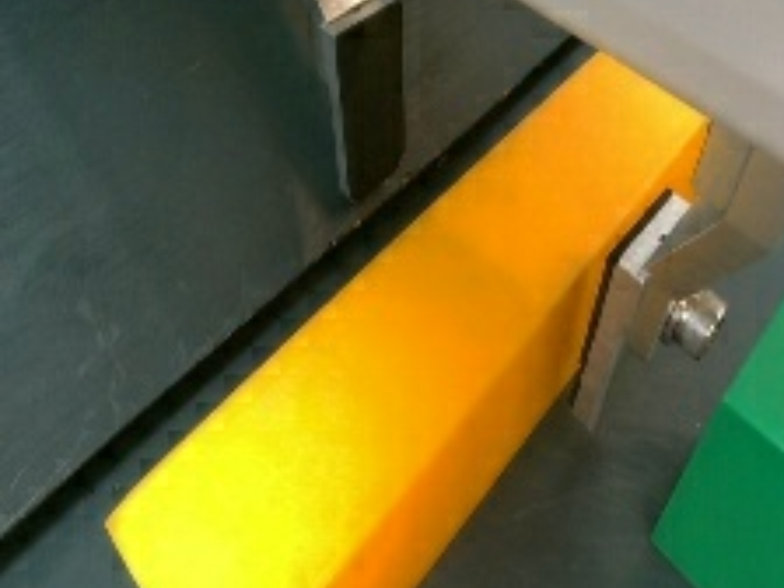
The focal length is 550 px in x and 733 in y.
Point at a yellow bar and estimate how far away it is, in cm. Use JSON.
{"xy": [285, 533], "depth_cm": 9.5}
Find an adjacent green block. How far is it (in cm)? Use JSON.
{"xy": [782, 516], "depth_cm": 9.7}
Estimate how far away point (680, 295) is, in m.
0.10
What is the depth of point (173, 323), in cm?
14.4
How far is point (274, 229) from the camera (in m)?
0.16
